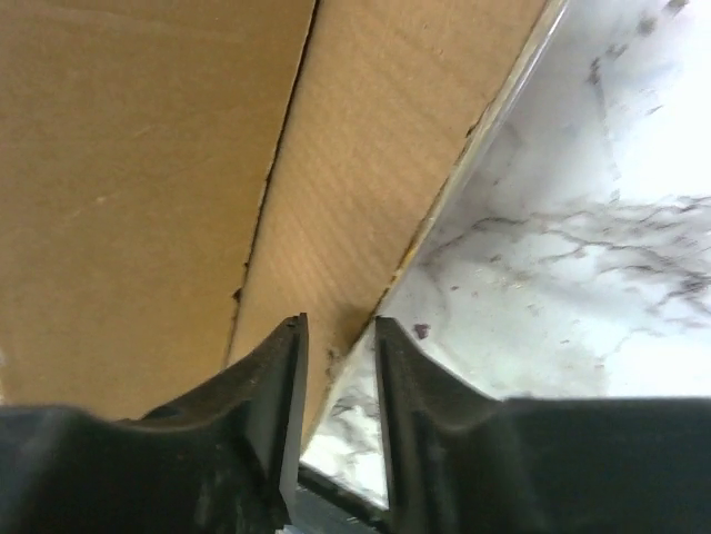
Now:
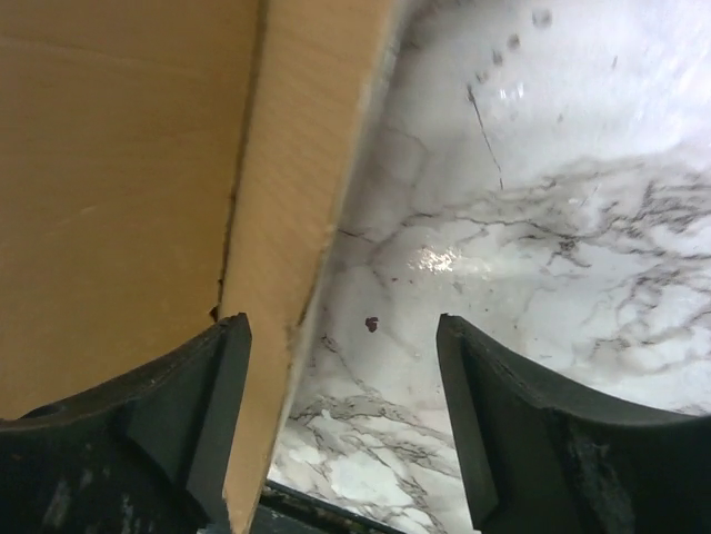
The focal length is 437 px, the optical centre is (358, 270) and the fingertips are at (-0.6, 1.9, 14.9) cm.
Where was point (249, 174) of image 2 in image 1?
[291, 156]
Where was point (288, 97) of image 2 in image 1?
[352, 77]
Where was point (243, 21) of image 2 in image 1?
out of view
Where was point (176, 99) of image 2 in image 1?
[215, 68]
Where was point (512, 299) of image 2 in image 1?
[602, 336]
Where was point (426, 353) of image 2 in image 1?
[482, 372]
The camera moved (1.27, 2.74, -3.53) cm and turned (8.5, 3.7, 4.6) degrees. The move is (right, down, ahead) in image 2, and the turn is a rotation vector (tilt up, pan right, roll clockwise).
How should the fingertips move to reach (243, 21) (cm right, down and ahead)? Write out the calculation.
Same point in image 1: out of view, so can't triangulate
Depth ≈ 17.7 cm
Right of the camera = (x - centre x) · depth / focal length = (243 - 358) · 17.7 / 437 = -4.7 cm
Down from the camera = (y - centre y) · depth / focal length = (21 - 270) · 17.7 / 437 = -10.1 cm
Offset = (right, down, depth) - fingertips = (-4.7, -10.1, 17.7) - (-0.6, 1.9, 14.9) = (-4.1, -12.0, 2.8) cm
Between the fingers? no
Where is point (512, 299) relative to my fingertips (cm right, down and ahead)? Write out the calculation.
Same point in image 1: (602, 336)
Lens distortion: small
Without the rotation = (602, 336) rotated by (-8.5, -3.7, -4.6) degrees = (580, 382)
Disparity in y = 382 - 299 = 83 px
Pixels from centre = 382 - 270 = 112 px
Depth = (focal length · move down - pixels from centre · move ahead) / disparity = (437 · 2.74 - 112 · (-3.53)) / 83 = (1197.38 - (-395.36)) / 83 = 1592.74 / 83 = 19.2 cm
Right of the camera = (x - centre x) · depth / focal length = (512 - 358) · 19.2 / 437 = 6.8 cm
Down from the camera = (y - centre y) · depth / focal length = (299 - 270) · 19.2 / 437 = 1.3 cm
Offset = (right, down, depth) - fingertips = (6.8, 1.3, 19.2) - (-0.6, 1.9, 14.9) = (7.4, -0.6, 4.3) cm
Between the fingers? no
